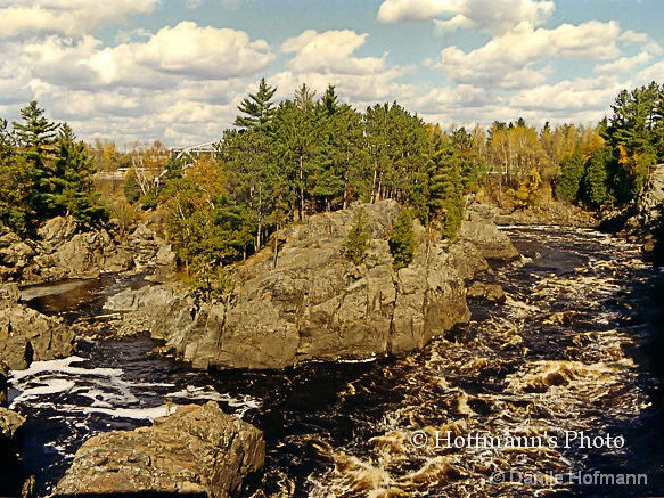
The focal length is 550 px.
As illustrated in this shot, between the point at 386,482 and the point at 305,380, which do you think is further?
the point at 305,380

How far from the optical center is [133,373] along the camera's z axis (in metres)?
47.1

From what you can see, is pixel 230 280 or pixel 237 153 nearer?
pixel 230 280

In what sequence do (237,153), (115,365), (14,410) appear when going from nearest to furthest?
1. (14,410)
2. (115,365)
3. (237,153)

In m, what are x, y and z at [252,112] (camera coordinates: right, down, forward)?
(-11.65, -19.96, 79.76)

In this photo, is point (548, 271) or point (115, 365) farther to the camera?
point (548, 271)

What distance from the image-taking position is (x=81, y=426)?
38.3 meters

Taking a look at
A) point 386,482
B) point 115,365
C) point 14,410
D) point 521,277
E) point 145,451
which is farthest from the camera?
point 521,277

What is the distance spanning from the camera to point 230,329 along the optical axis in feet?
161

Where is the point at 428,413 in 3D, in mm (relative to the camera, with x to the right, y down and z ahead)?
(6924, 11741, 39334)

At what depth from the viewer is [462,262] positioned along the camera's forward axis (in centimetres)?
7648

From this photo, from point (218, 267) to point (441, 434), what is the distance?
2814 centimetres

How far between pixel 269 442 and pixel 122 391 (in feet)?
48.4

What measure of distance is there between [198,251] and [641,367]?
42855 mm

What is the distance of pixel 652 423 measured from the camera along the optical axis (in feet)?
123

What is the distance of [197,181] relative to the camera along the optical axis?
2728 inches

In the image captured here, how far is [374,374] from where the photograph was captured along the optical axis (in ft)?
153

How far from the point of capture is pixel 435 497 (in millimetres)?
30079

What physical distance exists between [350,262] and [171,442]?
31456 mm

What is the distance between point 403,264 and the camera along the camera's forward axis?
195 ft

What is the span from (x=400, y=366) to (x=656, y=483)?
2119cm

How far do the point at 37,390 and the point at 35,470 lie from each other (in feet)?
40.6

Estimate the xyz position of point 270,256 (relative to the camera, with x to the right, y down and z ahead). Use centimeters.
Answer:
(-743, 96, 6595)
